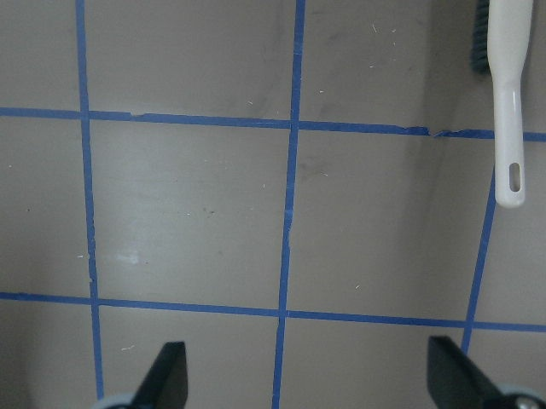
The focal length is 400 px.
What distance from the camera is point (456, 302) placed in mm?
495

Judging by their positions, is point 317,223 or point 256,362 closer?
point 317,223

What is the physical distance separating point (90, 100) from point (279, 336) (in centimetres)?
36.9

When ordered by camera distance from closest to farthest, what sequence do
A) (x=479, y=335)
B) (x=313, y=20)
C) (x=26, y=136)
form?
(x=313, y=20), (x=26, y=136), (x=479, y=335)

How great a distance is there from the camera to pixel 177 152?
465 mm

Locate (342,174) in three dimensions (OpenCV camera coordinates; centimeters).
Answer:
(8.0, -3.7, 46.3)

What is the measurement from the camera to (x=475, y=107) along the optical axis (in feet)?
1.444

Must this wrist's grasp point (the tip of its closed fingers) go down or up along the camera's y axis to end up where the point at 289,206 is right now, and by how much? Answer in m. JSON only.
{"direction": "up", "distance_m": 0.057}

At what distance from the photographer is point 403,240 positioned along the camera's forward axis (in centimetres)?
47.9

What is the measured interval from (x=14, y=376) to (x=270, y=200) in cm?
43.8

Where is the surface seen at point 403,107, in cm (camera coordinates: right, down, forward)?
(14.4, -11.0, 44.3)

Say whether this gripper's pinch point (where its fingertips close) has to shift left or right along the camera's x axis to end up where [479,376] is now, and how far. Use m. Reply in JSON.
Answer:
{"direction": "right", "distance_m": 0.048}

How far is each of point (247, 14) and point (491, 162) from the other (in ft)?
1.050

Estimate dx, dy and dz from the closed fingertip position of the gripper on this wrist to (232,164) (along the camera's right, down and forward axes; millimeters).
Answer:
(-61, -107, 305)

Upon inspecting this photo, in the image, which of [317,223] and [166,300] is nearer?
[317,223]

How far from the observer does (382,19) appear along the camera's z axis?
0.423 m

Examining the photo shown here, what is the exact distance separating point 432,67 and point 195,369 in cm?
47.5

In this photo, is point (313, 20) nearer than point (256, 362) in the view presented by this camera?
Yes

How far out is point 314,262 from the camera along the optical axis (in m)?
0.490

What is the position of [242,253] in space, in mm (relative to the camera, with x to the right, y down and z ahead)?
(-39, 59, 491)

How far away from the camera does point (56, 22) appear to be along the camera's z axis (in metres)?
0.436

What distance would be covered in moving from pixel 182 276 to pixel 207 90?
9.06 inches

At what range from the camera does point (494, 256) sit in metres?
0.480

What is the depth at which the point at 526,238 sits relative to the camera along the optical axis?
0.472m

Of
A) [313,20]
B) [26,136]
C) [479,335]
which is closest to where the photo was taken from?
[313,20]

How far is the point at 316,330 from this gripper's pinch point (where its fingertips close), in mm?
369

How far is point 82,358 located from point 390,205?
454 millimetres
